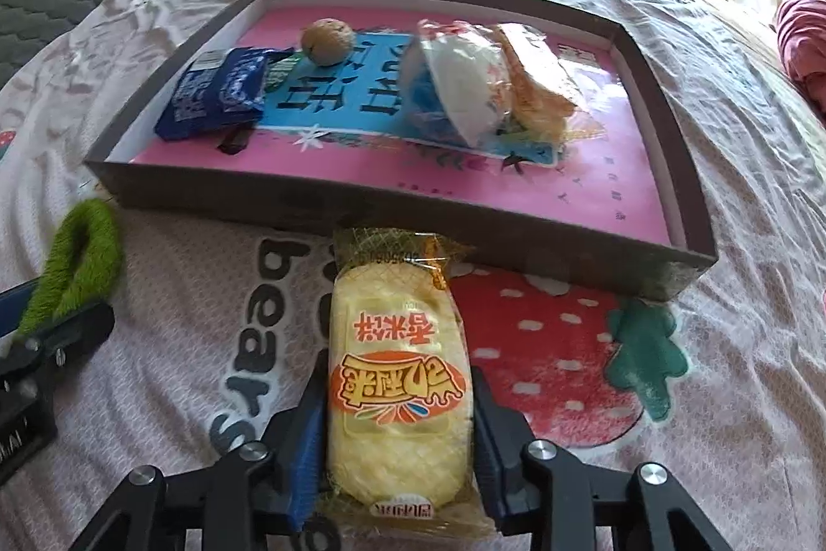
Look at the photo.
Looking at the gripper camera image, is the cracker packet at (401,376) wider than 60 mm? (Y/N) N
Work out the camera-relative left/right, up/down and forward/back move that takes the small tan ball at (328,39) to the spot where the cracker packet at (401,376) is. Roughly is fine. Right by 40 mm, down by 156 mm, back by 86 mm
